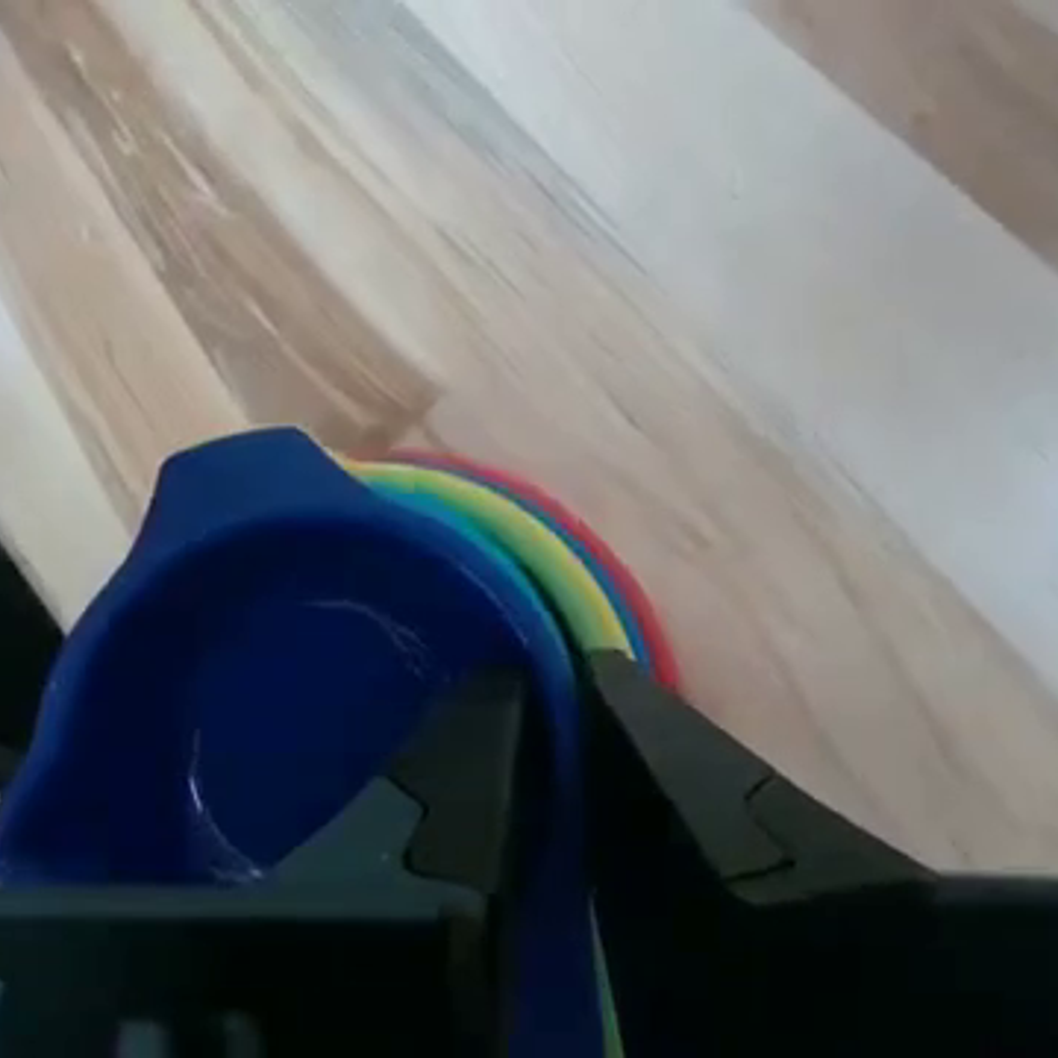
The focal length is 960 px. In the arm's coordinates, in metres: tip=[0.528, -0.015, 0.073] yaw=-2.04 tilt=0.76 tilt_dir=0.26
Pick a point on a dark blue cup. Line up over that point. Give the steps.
Dark blue cup: at (248, 692)
Where the gripper would land: (725, 701)
Offset right in the image: about -0.033 m
Offset up in the image: about 0.000 m
Image right, in the arm's axes = (cos(yaw), sin(yaw)) = (cos(-2.04), sin(-2.04)) = (-0.452, -0.892)
Image up, in the arm's axes = (-sin(yaw), cos(yaw)) = (0.892, -0.452)
Move = offset right * image right + offset up * image up = -0.033 * (-0.452, -0.892) + 0.000 * (0.892, -0.452) = (0.015, 0.029) m
Target = tip + move = (0.528, -0.015) + (0.015, 0.029) = (0.543, 0.014) m
Length of the move = sqrt(0.015^2 + 0.029^2) = 0.033 m
Lined up to begin with (within 0.02 m)? 0.033 >= 0.02, so no
